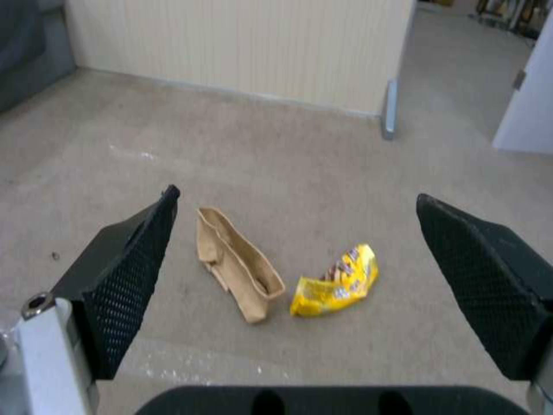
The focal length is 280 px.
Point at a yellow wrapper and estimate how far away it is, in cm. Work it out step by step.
Location: (336, 282)
Endpoints: (290, 312), (376, 262)
Span in the image = √((376 − 290)² + (312 − 262)²) = 99 px
Actual span ≈ 19.1 cm
Depth = focal length × actual span ÷ span in the image = 280 × 19.1 ÷ 99 = 54.0 cm
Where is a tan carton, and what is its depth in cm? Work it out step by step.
Location: (239, 271)
Endpoints: (197, 212), (269, 306)
Span in the image = √((269 − 197)² + (306 − 212)²) = 118 px
Actual span ≈ 20.3 cm
Depth = focal length × actual span ÷ span in the image = 280 × 20.3 ÷ 118 = 48.2 cm
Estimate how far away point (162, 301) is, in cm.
49.5
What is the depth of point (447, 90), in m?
1.360
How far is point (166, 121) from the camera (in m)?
0.913
